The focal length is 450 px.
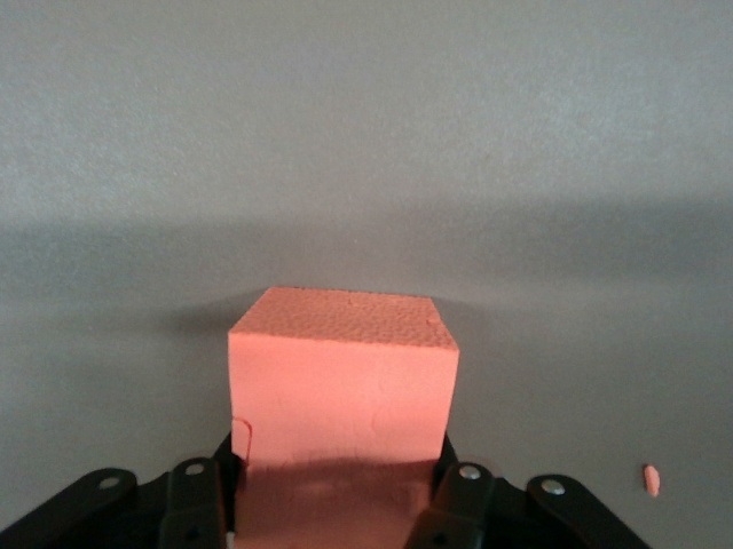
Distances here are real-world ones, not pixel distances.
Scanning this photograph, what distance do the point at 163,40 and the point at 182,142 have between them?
0.033m

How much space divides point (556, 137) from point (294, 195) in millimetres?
94

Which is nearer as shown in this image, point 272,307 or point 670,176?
point 272,307

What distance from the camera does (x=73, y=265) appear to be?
0.158 meters

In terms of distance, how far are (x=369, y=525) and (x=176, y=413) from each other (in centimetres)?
8.7

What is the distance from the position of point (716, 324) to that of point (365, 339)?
0.145 metres

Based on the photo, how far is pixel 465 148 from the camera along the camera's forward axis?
15.5 centimetres

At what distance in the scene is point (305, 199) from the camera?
15.6 centimetres

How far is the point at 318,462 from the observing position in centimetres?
12.2

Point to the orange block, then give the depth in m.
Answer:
(341, 383), 0.117 m

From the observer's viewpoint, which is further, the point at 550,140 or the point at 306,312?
the point at 550,140

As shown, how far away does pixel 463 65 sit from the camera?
150 millimetres

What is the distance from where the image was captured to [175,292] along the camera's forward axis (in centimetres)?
16.1

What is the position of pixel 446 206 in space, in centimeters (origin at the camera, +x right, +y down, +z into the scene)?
(2.7, -2.6, 15.8)

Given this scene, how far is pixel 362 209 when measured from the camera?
0.516 ft

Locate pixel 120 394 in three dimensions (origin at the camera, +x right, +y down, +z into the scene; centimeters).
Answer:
(-9.5, 4.4, 16.7)

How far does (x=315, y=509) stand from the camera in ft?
0.412
